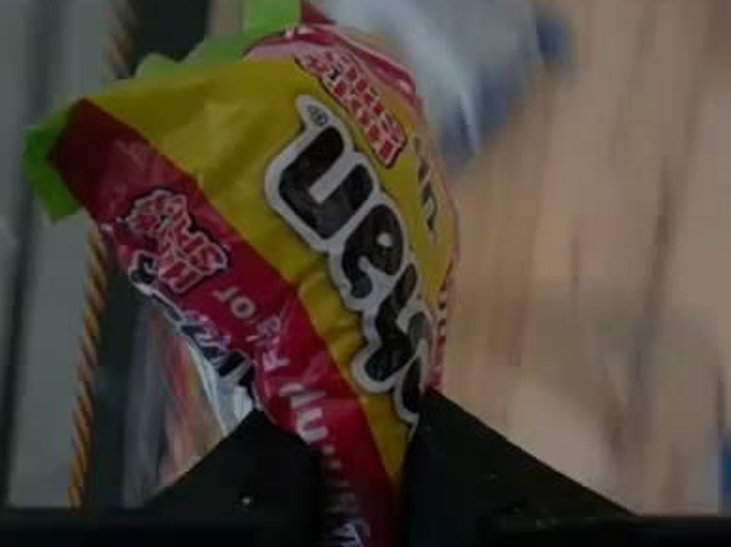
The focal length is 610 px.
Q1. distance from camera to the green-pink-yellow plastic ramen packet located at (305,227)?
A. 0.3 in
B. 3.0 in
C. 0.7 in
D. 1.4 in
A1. B.

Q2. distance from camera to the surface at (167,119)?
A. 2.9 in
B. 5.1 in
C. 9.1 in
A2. A.

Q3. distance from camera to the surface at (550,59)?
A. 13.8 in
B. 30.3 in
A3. A.

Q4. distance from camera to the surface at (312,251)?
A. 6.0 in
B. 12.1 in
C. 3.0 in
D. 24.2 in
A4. C.

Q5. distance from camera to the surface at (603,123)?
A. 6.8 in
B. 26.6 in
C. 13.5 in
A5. C.

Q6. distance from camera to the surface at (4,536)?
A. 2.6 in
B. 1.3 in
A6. B.

